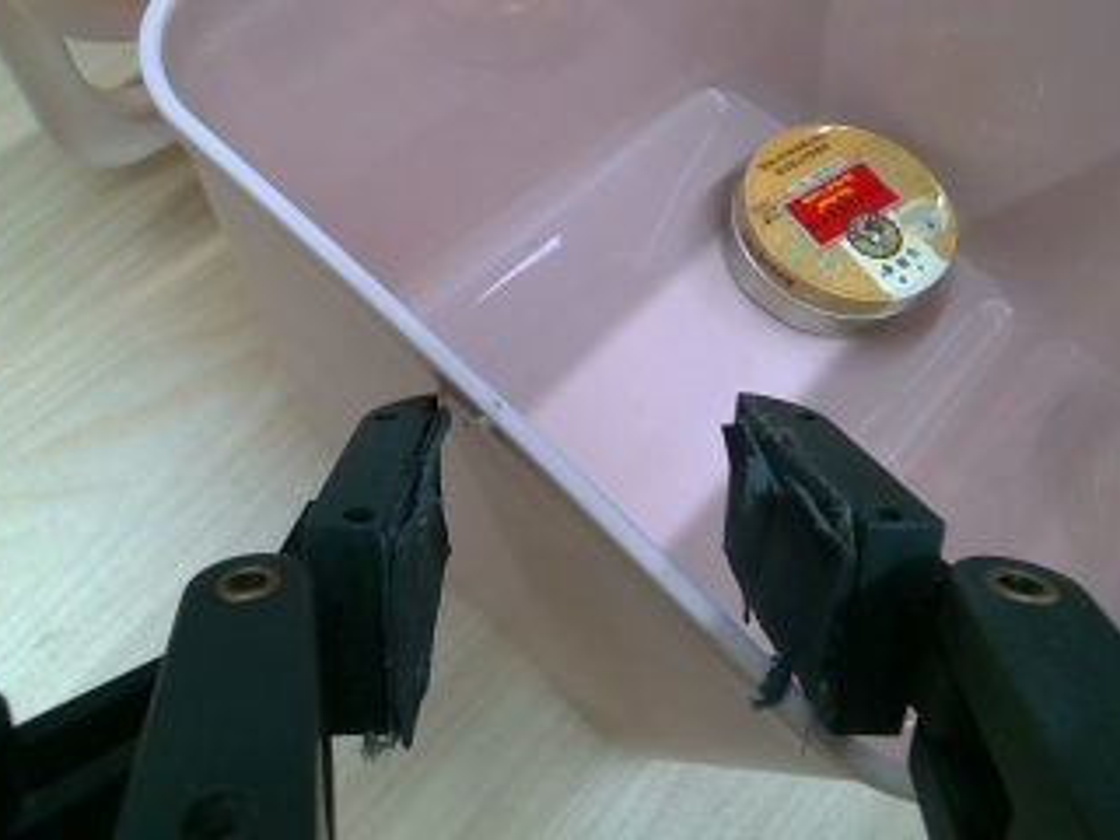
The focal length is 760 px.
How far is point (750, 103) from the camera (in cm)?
28.4
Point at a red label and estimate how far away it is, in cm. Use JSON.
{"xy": [852, 194], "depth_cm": 24.0}
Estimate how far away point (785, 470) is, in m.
0.09
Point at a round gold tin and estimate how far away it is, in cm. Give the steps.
Location: (841, 243)
Edge pixels: (757, 152), (908, 303)
Apparent size = √((908 - 757)² + (303 - 152)²) = 214 px
True size ≈ 6.7 cm
Depth = focal length × true size / apparent size = 760 × 6.7 / 214 = 23.8 cm
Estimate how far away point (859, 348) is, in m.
0.25
